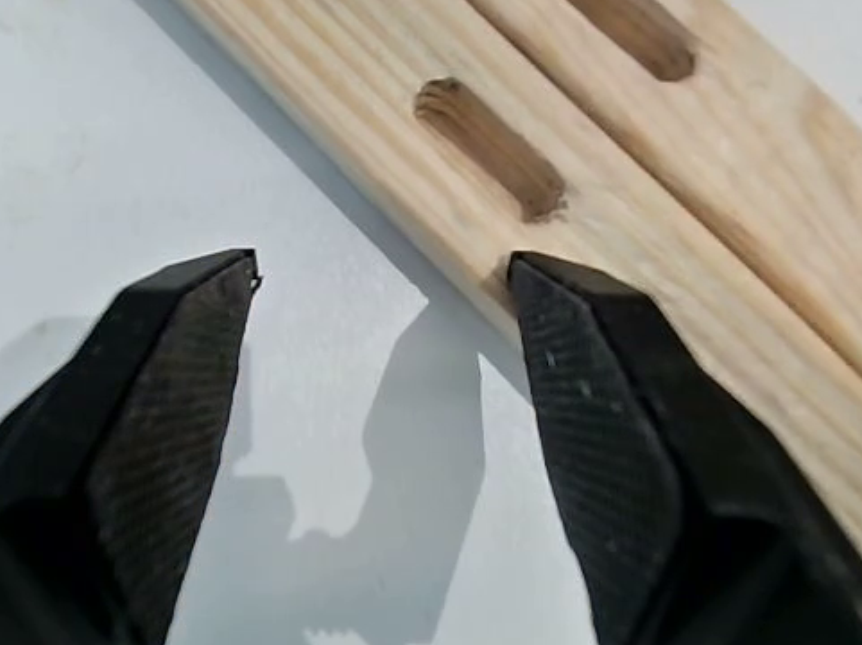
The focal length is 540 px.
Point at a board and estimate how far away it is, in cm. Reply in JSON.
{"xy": [436, 115], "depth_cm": 10.8}
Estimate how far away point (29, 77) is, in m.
0.110
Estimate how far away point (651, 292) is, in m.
0.099
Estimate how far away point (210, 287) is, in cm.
8.2
